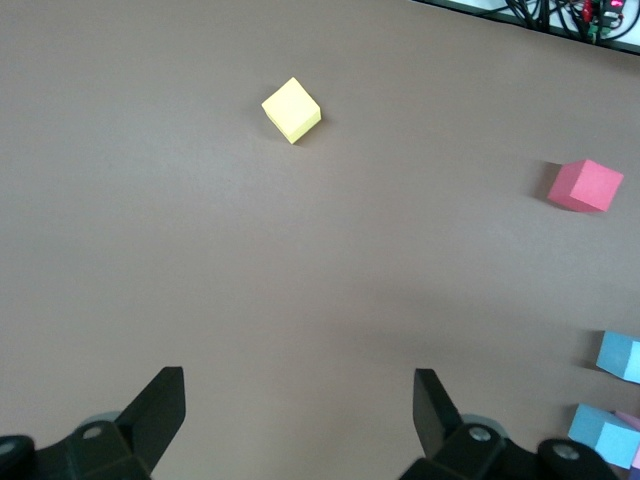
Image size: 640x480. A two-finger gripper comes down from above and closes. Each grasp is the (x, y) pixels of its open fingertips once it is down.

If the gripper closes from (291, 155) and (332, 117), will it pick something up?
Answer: No

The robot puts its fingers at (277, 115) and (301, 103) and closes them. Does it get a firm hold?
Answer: No

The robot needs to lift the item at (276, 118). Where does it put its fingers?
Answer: [[272, 131], [313, 95]]

